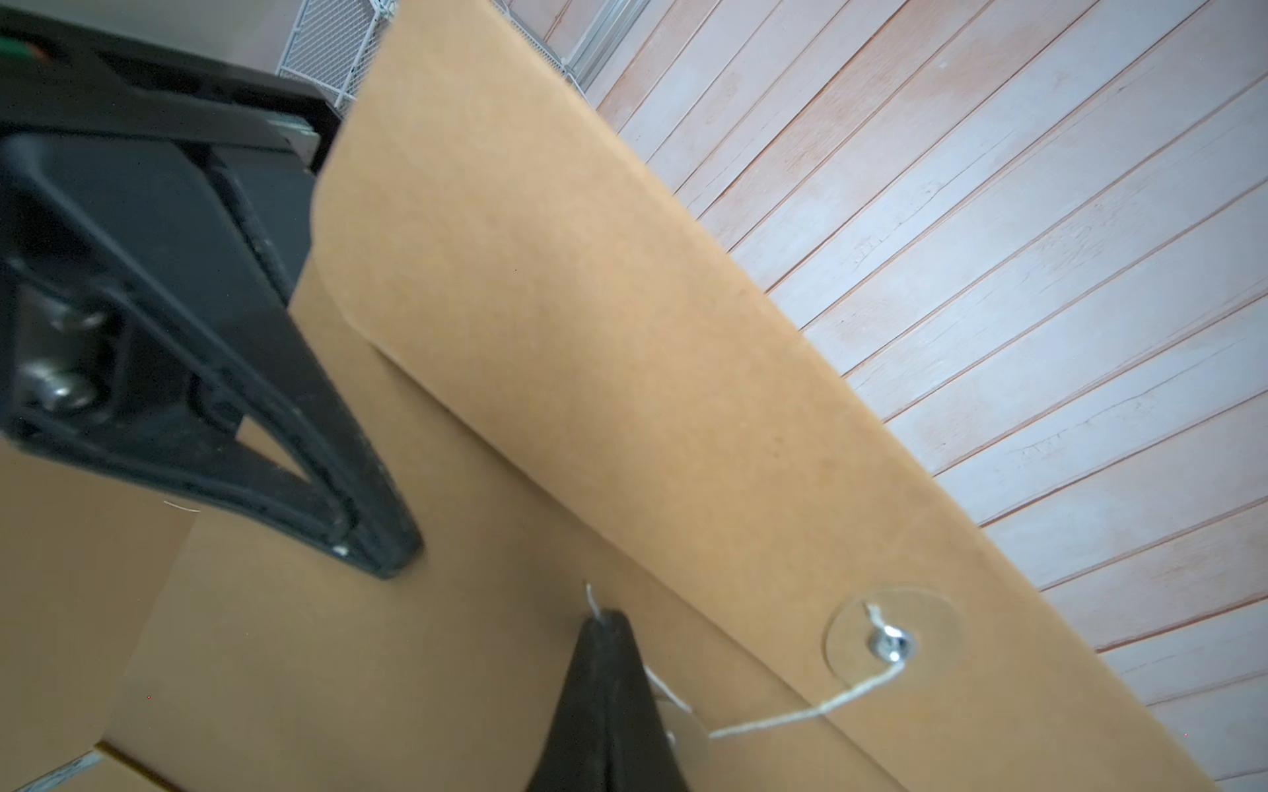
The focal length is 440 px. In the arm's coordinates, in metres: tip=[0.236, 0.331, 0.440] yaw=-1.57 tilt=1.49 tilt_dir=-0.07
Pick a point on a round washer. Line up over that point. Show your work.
Round washer: at (892, 641)
Spot straight below the gripper: (611, 642)
Error right in the image: about 0.036 m
Error up in the image: about -0.004 m
Image right, in the arm's axes = (cos(yaw), sin(yaw)) = (cos(-1.57), sin(-1.57)) = (0.001, -1.000)
Image up, in the arm's axes = (-sin(yaw), cos(yaw)) = (1.000, 0.001)
Move = error right * image right + error up * image up = 0.036 * (0.001, -1.000) + (-0.004) * (1.000, 0.001) = (-0.004, -0.036) m
New position = tip + move = (0.236, 0.331) + (-0.004, -0.036) = (0.232, 0.295) m
Length of the move = sqrt((-0.004)^2 + (-0.036)^2) = 0.036 m
Lined up before the move (within 0.02 m)? 0.036 >= 0.02, so no
